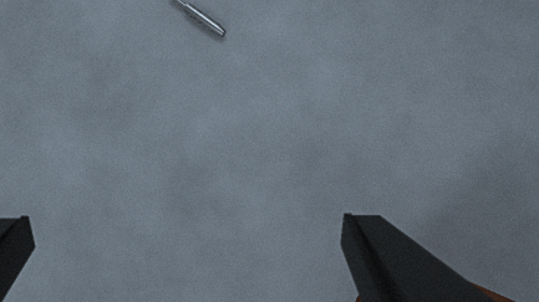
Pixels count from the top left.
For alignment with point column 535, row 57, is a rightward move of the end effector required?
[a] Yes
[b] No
a
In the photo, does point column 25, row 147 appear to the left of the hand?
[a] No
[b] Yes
b
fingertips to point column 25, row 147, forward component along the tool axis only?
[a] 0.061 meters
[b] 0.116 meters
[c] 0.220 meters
c
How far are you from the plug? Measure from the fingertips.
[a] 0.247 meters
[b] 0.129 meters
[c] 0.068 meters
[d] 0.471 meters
a
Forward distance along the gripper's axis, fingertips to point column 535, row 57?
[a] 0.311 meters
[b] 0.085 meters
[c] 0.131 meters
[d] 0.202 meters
d
